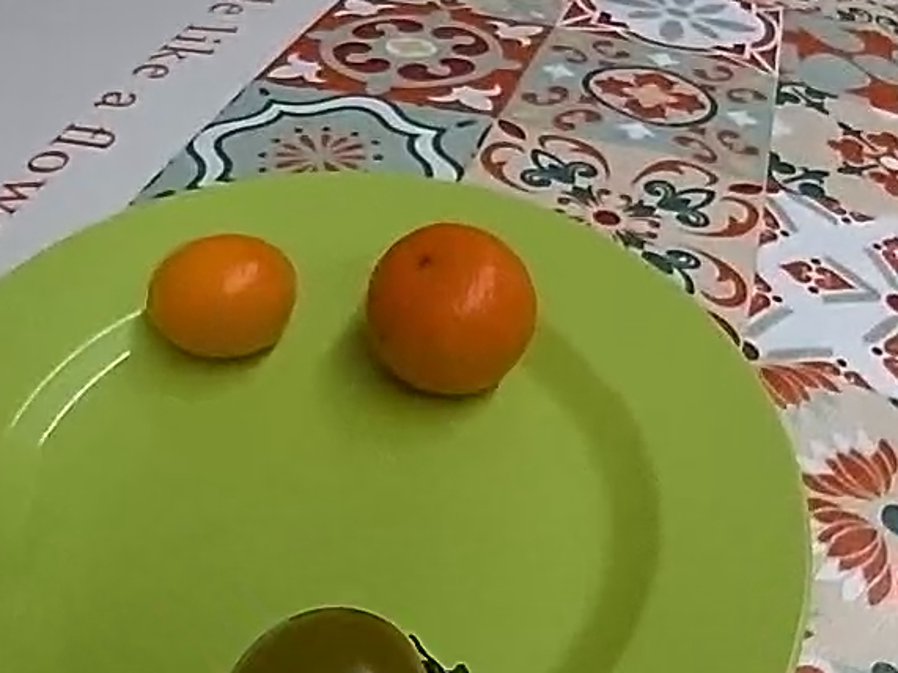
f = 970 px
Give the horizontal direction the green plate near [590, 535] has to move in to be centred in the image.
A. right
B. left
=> B
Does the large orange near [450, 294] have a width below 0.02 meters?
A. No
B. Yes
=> A
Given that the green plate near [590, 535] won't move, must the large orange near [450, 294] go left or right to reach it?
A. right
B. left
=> A
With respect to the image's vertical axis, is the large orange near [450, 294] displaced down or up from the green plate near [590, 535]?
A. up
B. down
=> A
